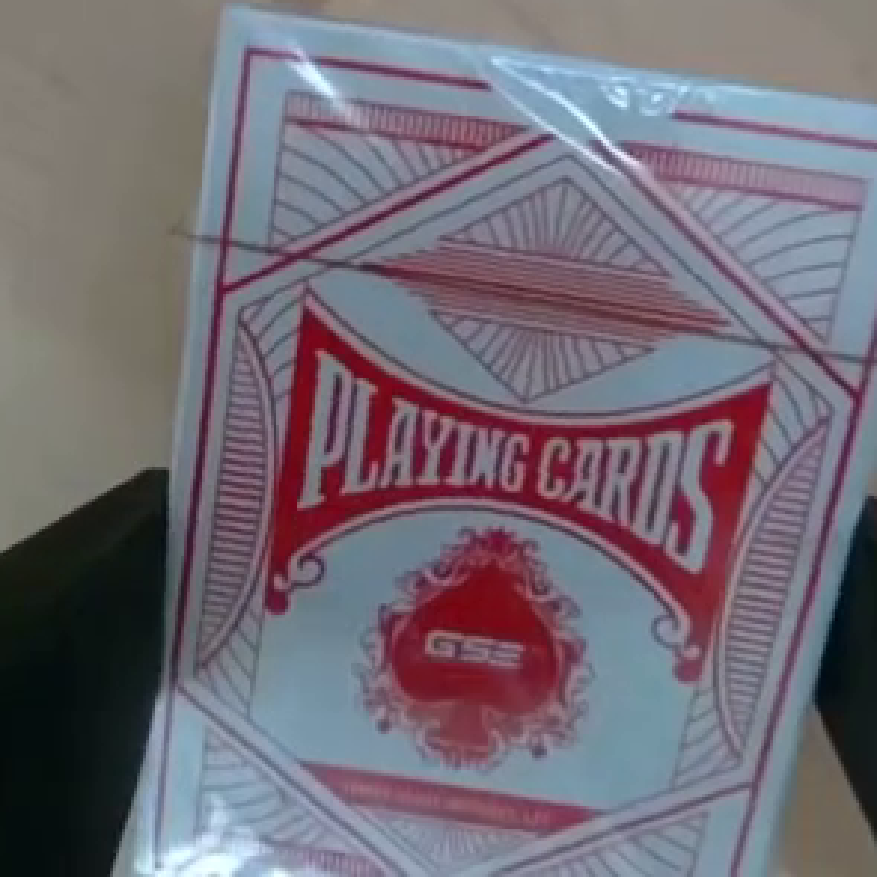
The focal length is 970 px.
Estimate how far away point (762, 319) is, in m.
0.086
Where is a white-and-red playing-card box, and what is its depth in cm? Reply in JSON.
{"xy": [560, 266], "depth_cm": 8.7}
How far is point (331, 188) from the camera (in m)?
0.087
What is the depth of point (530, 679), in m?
0.092
